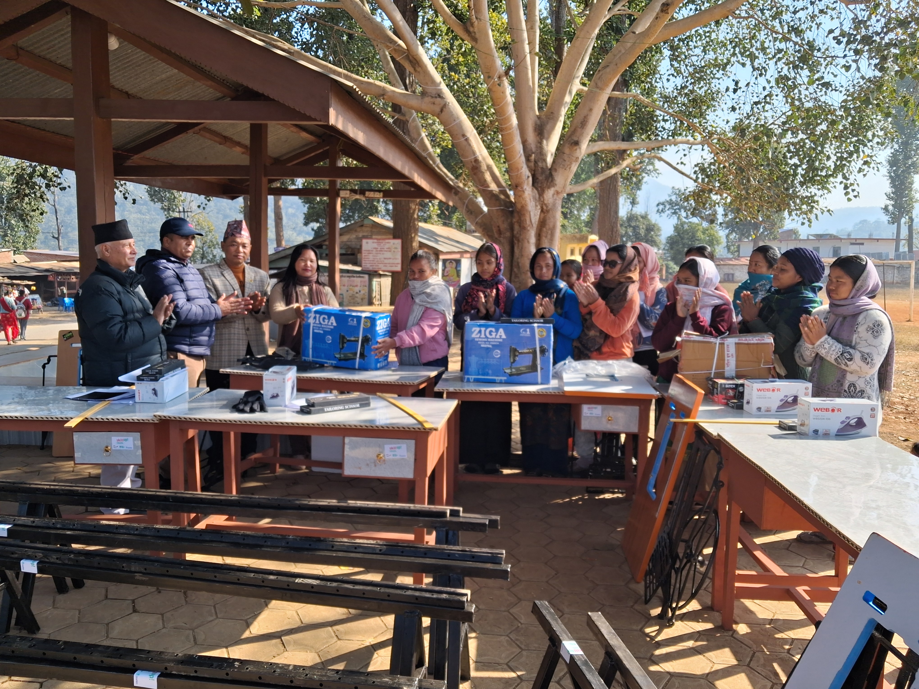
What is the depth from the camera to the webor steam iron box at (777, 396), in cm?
343.0
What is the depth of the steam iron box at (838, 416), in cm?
296.0
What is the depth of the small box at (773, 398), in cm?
343.0
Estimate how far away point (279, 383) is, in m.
3.34
